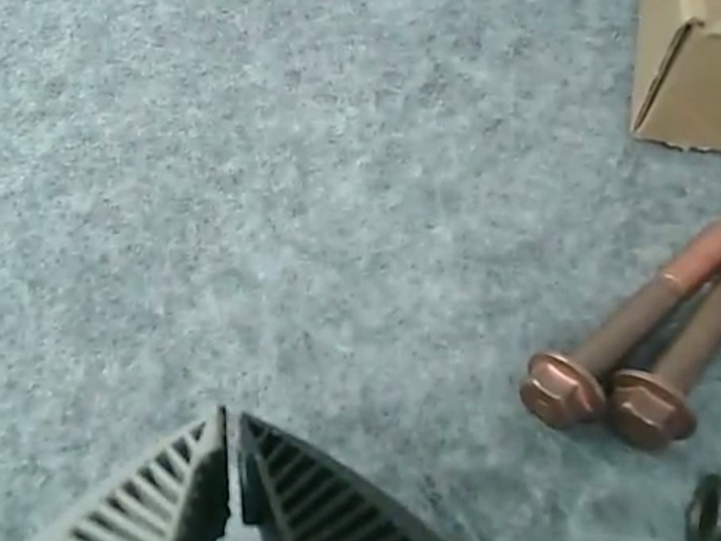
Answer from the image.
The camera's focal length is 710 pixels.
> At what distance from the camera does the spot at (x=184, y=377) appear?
17.9 cm
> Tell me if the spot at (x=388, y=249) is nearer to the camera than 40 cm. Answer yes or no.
yes
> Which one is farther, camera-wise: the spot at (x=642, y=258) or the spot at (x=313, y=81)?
the spot at (x=313, y=81)
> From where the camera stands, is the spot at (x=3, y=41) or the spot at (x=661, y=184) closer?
the spot at (x=661, y=184)
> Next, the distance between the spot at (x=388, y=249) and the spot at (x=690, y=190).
8.1 cm
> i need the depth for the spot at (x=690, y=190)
19.9 cm
